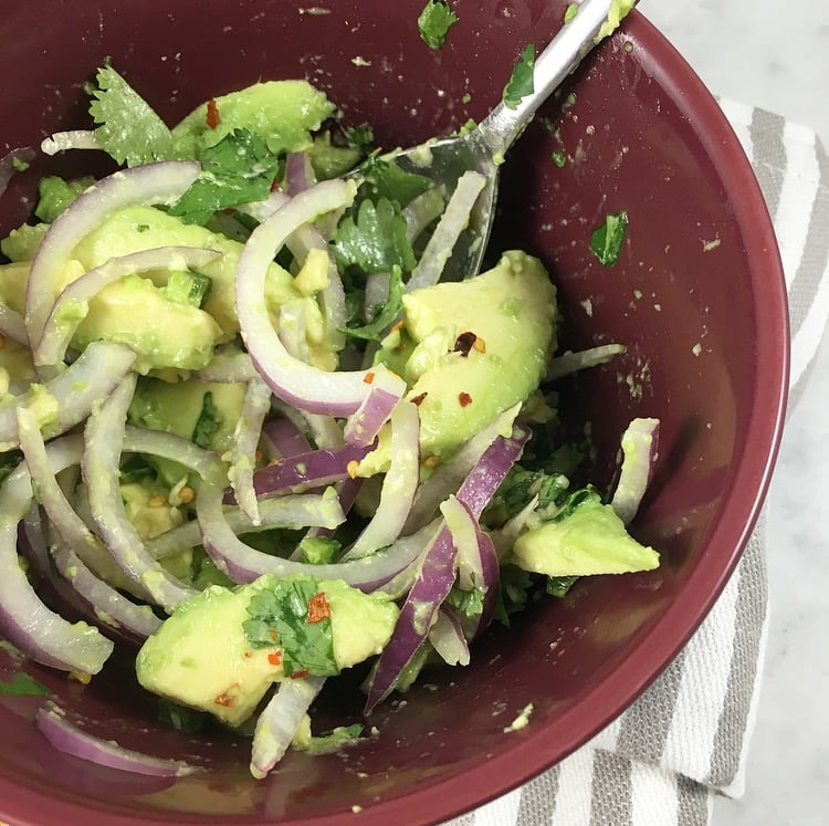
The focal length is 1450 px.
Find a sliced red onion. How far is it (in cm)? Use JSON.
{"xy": [114, 504], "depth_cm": 29.2}
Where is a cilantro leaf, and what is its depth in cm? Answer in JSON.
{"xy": [229, 177], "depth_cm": 31.0}
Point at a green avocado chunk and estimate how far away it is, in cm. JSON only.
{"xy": [231, 658], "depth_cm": 27.3}
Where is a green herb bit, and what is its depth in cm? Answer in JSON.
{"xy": [127, 122], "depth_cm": 31.5}
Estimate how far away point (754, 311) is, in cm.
26.3
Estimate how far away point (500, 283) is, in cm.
30.8
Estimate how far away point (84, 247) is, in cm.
30.0
